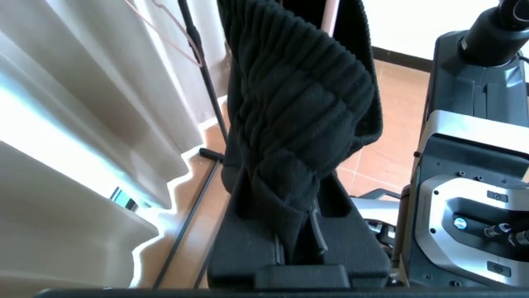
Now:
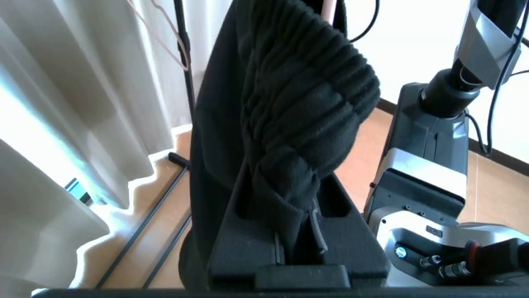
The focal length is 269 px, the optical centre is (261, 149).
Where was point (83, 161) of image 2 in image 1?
[122, 171]
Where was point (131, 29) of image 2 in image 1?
[142, 34]
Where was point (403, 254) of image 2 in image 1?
[463, 225]
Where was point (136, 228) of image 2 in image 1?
[182, 226]
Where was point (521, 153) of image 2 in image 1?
out of view
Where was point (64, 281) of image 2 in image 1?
[124, 281]
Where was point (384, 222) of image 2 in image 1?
[437, 193]
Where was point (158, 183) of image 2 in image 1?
[194, 179]
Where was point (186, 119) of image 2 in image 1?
[210, 113]
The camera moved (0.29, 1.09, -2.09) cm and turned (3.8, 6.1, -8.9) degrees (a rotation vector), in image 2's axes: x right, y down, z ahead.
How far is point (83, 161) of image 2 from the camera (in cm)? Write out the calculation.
Same point in image 1: (122, 171)
Lens distortion: small
Without the rotation = (122, 171) rotated by (-3.8, -6.1, 8.9) degrees = (79, 165)
Parallax in x = 79 - 83 = -4 px, too small to triangulate
Depth by eye ≈ 82.3 cm
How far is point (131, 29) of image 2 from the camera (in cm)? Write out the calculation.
Same point in image 1: (142, 34)
Lens distortion: small
Without the rotation = (142, 34) rotated by (-3.8, -6.1, 8.9) degrees = (129, 30)
Parallax in x = 129 - 131 = -2 px, too small to triangulate
Depth by eye ≈ 76.3 cm
